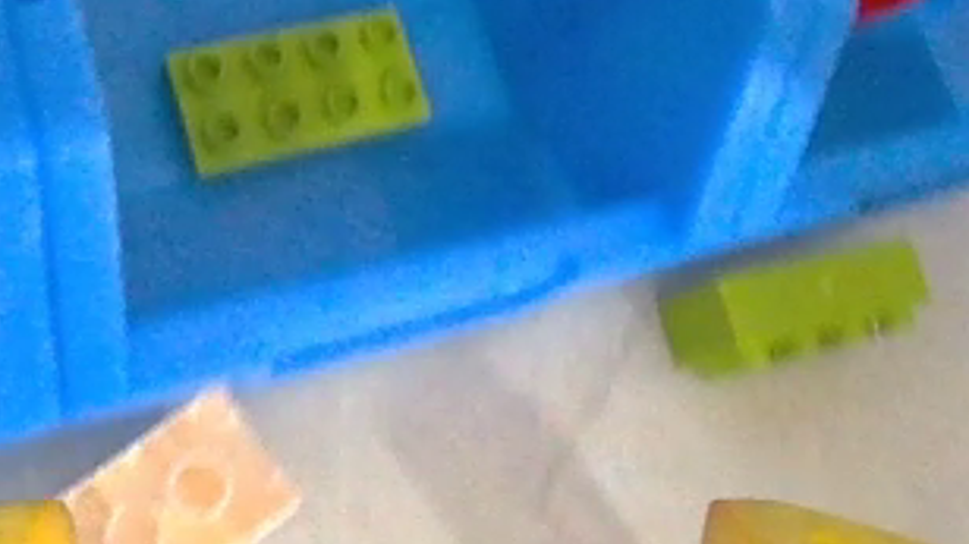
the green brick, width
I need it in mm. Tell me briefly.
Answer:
About 25 millimeters, judging by the image.
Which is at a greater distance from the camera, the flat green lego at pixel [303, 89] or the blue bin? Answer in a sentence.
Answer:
The more distant is the flat green lego.
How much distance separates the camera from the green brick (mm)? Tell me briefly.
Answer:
Around 316 millimeters.
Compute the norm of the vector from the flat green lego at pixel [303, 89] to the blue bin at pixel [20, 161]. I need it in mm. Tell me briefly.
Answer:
roughly 134 millimeters
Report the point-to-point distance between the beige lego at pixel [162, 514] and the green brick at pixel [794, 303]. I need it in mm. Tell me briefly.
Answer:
About 166 millimeters apart.
